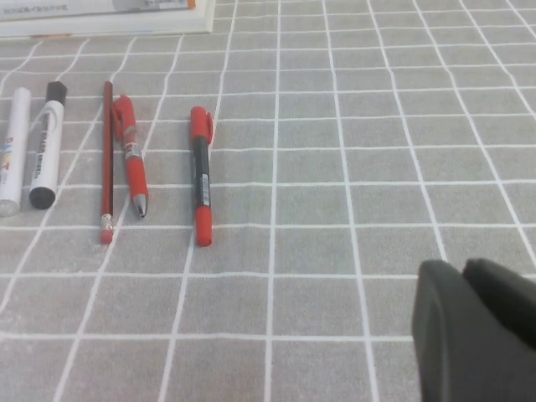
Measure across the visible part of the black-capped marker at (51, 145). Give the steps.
Real size ≈ 1.4 cm
Edge pixels: (40, 144), (60, 147)
Size in pixels = √((60 - 40)² + (147 - 144)²) = 20 px
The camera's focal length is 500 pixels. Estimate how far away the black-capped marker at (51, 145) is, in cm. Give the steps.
Depth = focal length · real size / size in pixels = 500 · 1.4 / 20 = 35.0 cm
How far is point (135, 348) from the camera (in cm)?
25.1
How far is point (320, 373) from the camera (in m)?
0.237
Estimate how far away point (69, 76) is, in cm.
45.8
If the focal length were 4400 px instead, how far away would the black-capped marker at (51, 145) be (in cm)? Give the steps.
Depth = focal length · real size / size in pixels = 4400 · 1.4 / 20 = 308.0 cm
